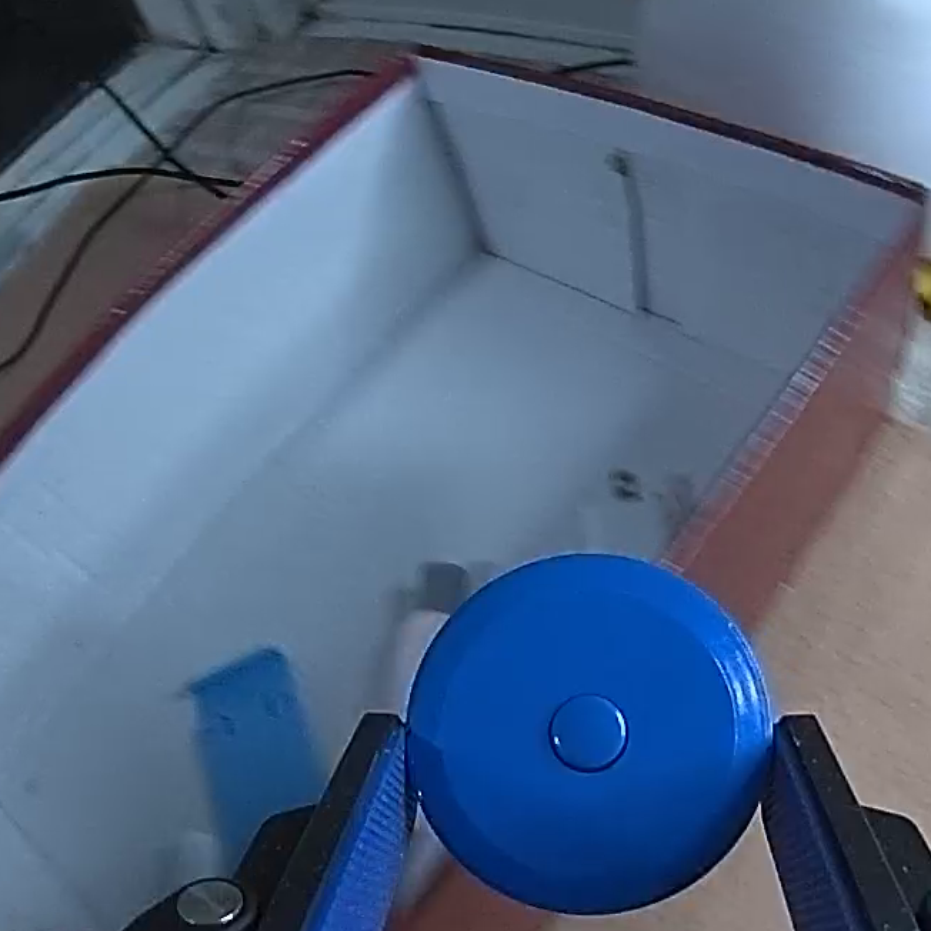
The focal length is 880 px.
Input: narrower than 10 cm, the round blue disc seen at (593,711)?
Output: yes
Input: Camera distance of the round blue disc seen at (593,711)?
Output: 4.4 in
